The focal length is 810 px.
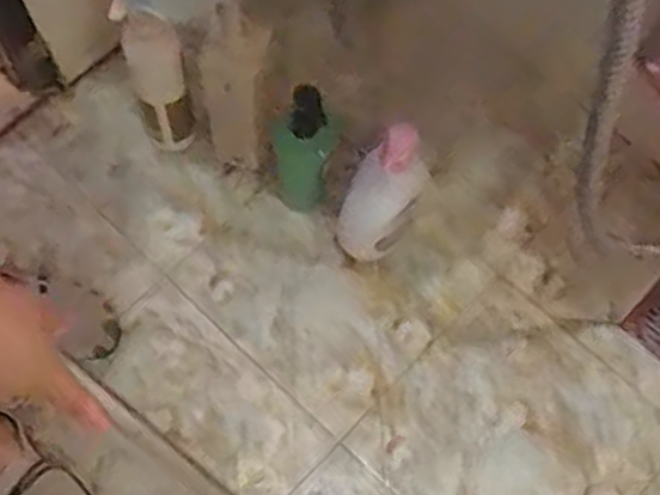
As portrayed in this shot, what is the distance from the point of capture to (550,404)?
0.972 metres

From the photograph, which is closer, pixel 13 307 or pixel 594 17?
pixel 13 307

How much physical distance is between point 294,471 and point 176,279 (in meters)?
0.278

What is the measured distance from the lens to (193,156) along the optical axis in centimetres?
103.8

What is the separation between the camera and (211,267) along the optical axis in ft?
3.310

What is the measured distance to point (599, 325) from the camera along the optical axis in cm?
101.5

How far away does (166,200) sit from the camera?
102.6 cm

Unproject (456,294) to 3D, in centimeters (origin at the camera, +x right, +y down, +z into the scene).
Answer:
(15.9, 6.2, 101.7)

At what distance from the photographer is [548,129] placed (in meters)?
1.046

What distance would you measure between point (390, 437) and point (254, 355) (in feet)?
0.625

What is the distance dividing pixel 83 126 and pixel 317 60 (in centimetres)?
32.4

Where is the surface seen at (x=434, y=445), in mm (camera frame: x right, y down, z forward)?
(124, 236, 944)

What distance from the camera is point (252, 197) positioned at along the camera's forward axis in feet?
3.382

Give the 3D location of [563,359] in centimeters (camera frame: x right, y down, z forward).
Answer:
(29.1, 14.1, 100.0)

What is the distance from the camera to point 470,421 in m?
0.957

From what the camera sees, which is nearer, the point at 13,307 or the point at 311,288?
the point at 13,307

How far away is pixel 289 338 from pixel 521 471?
0.318 m

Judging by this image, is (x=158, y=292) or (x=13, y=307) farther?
(x=158, y=292)

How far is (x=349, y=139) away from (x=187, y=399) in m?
0.420

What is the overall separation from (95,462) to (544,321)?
1.893 feet

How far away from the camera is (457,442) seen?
3.101 feet
